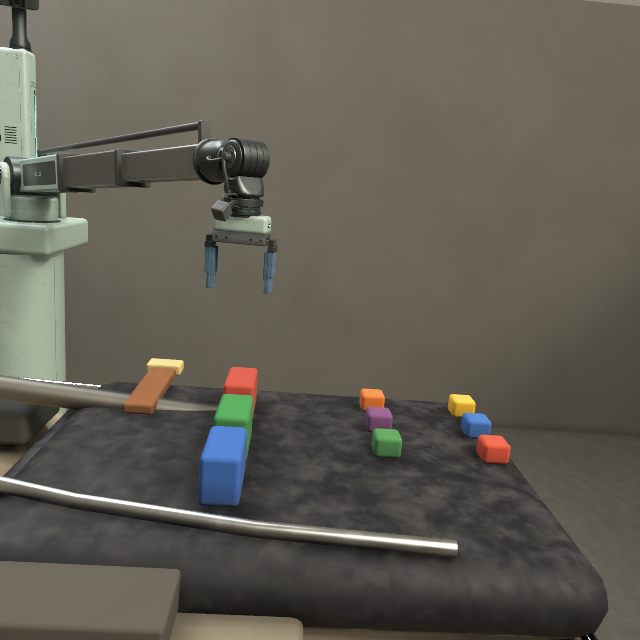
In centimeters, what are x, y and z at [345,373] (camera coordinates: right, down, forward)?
(11.6, 24.4, 274.9)

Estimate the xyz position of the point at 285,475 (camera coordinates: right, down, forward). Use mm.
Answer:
(-57, 258, 1000)

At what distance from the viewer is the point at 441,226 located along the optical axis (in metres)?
2.61

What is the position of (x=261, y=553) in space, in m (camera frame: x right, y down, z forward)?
(-0.077, 0.307, 0.794)

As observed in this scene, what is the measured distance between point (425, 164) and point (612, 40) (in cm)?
89.7

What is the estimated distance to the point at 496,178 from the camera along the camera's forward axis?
2576 mm

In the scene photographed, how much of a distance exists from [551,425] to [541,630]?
7.230 feet

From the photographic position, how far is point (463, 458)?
1120mm

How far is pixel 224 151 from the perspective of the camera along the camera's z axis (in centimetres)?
102.7

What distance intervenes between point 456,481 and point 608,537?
4.152ft

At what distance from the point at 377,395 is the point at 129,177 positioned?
2.335 feet

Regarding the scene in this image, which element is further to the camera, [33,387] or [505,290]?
[505,290]

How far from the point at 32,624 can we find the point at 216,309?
6.692ft

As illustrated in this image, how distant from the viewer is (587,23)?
8.037ft

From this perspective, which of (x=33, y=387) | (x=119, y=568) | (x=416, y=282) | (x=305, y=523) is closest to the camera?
(x=119, y=568)

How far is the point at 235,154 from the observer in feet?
3.30

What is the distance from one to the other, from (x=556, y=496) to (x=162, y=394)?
1.61 m

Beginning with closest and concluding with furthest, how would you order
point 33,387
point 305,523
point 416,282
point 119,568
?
point 119,568 < point 305,523 < point 33,387 < point 416,282

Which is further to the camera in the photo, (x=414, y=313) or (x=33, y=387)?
(x=414, y=313)

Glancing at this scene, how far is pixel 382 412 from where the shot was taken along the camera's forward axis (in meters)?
1.21

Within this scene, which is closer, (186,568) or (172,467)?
(186,568)

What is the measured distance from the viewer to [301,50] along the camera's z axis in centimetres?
243.1

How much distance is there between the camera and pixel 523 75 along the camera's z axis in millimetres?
2486
